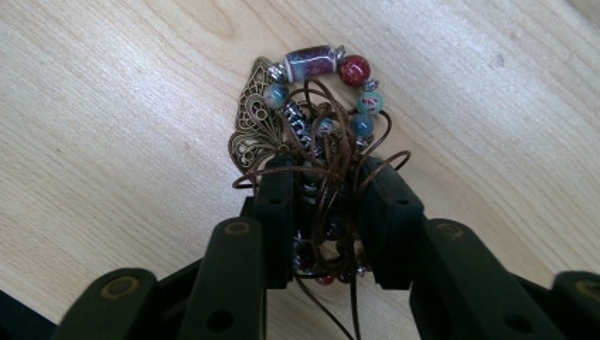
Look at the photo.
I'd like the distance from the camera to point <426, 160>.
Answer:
Somewhere near 10.9 centimetres.
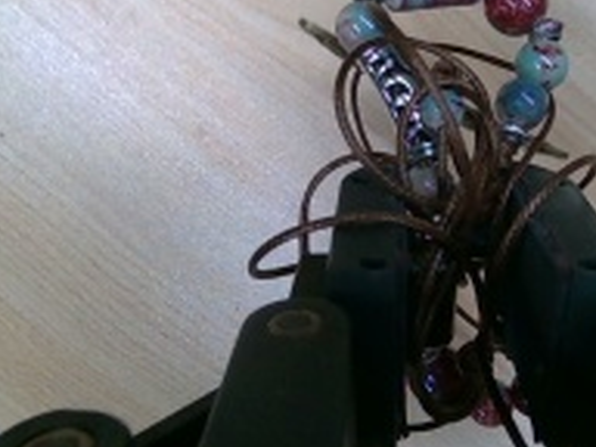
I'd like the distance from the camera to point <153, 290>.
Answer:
Somewhere near 16.9 centimetres.
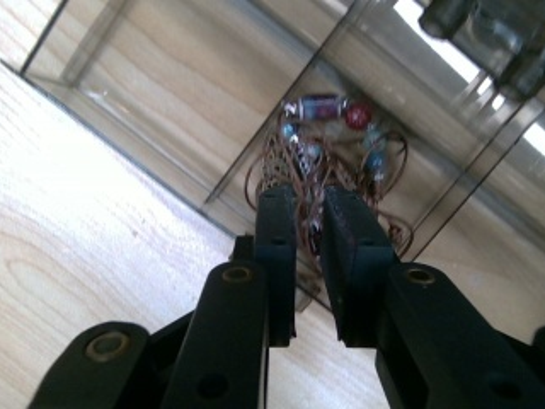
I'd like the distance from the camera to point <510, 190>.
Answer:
Somewhere near 14.8 centimetres.
